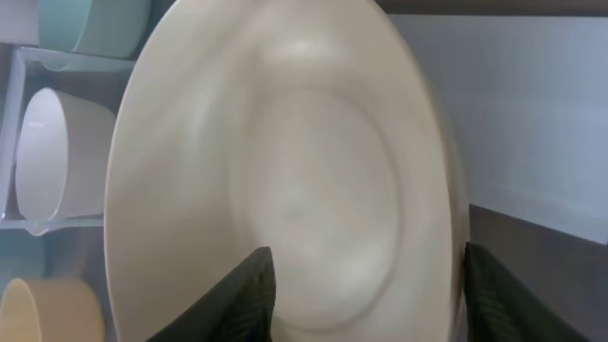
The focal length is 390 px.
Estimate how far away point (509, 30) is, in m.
0.148
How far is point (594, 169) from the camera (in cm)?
12.8
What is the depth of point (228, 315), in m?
0.066
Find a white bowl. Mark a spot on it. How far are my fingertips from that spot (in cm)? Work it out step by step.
Where the fingertips would meet: at (358, 267), depth ≈ 9.5 cm
White bowl: at (67, 130), depth ≈ 28.6 cm
Ahead = object depth - fingertip depth = 28.6 - 9.5 = 19.1 cm
Right of the fingertips ≈ -21.8 cm
Down from the fingertips ≈ -3.1 cm
Total distance = sqrt(ahead^2 + right^2 + down^2) = sqrt(19.1^2 + (-21.8)^2 + (-3.1)^2) = 29.1 cm
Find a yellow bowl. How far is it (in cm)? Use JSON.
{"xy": [48, 312], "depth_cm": 30.1}
